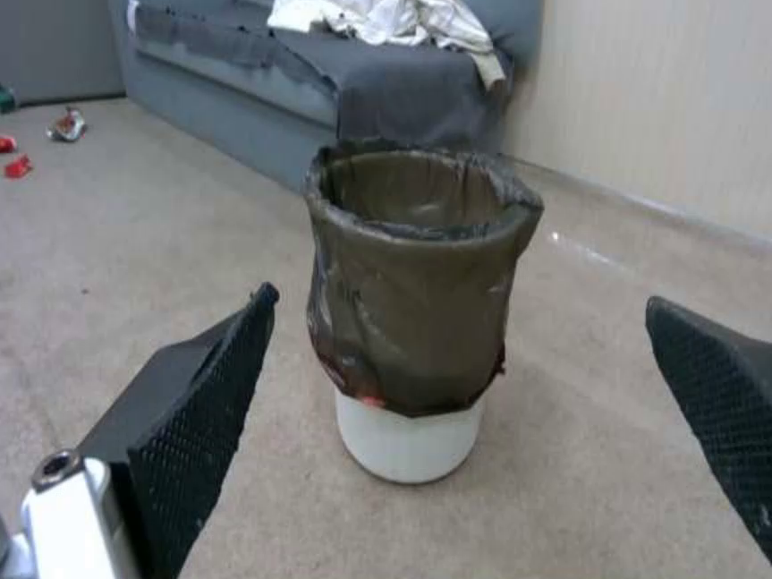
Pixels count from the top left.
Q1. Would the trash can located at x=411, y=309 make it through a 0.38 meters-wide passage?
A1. Yep

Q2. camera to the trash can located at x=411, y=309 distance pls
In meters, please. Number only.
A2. 0.423

